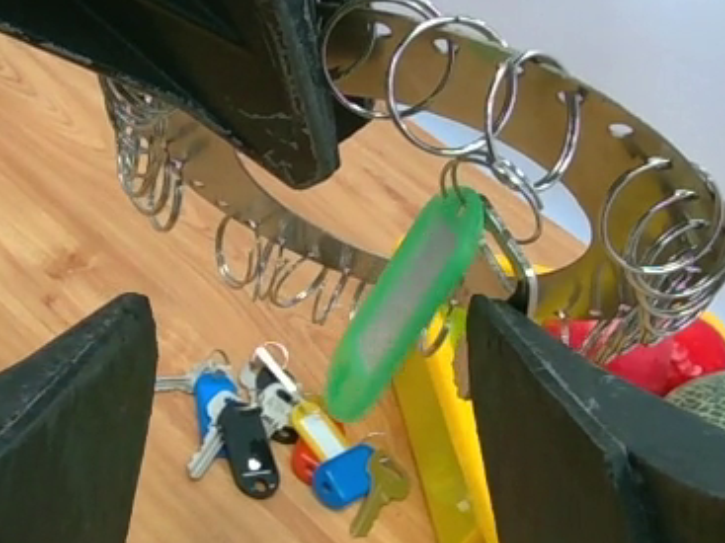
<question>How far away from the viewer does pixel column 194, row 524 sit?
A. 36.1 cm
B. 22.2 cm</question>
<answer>A.</answer>
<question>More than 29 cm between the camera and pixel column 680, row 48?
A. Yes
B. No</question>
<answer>A.</answer>
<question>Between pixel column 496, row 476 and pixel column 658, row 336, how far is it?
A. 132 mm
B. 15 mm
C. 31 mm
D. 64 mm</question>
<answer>D.</answer>
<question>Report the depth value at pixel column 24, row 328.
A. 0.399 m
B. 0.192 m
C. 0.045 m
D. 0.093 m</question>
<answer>A.</answer>
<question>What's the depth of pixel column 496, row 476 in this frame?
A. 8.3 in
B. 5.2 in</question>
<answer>B.</answer>
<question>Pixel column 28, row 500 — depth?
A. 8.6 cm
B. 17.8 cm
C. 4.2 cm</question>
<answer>A.</answer>
